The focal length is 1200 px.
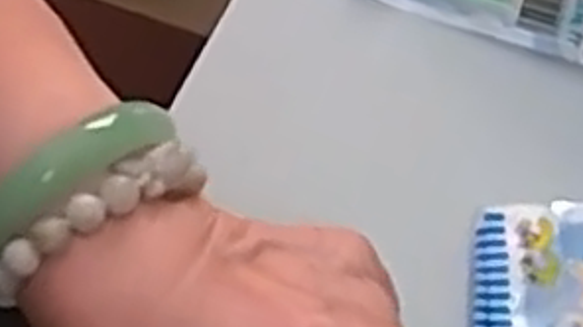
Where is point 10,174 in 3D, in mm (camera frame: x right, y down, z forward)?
(-73, 3, 324)

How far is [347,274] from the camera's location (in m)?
0.344

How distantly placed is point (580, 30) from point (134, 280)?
18.9 centimetres

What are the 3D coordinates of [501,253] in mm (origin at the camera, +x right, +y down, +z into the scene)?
(68, 29, 387)

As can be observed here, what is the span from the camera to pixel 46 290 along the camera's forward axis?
0.315 meters

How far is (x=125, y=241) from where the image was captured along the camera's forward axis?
12.50 inches

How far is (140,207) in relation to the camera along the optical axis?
12.72 inches

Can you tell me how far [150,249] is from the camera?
320mm

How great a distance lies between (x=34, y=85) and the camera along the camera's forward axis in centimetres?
33.6

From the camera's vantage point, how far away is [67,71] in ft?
1.126

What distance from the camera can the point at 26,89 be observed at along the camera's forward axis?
33.4 centimetres

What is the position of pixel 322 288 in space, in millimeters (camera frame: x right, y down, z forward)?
(9, 34, 333)

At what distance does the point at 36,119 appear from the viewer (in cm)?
33.0
